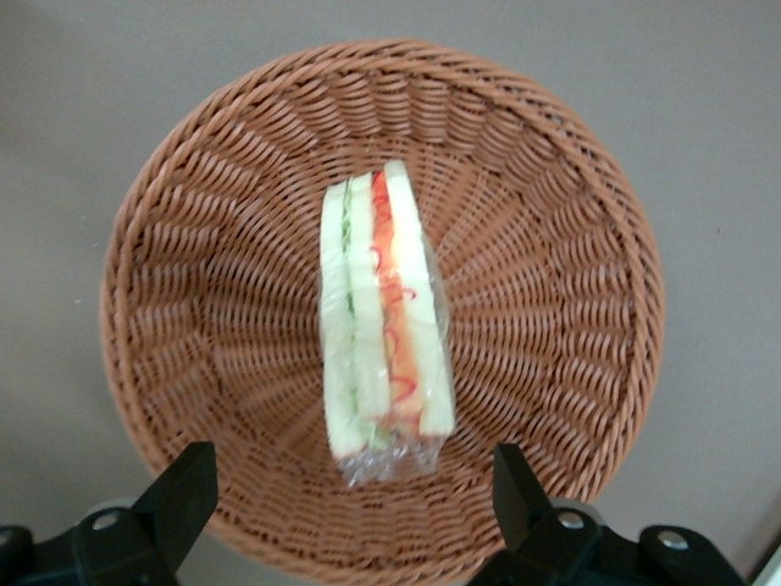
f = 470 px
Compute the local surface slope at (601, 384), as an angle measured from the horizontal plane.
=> 61 degrees
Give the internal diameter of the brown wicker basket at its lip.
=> 27.2 cm
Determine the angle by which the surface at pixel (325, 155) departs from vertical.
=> 87 degrees
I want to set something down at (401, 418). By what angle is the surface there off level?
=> 10 degrees
